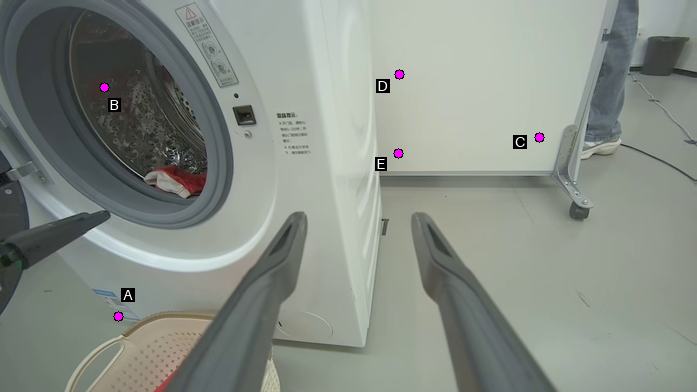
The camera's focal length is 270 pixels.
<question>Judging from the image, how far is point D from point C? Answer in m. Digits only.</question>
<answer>0.451</answer>
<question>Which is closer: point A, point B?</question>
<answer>point B</answer>
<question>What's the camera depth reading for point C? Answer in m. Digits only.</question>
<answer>0.777</answer>
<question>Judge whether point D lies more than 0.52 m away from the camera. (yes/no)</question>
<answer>yes</answer>
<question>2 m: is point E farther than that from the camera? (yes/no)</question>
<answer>no</answer>
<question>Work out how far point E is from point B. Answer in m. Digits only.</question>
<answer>0.737</answer>
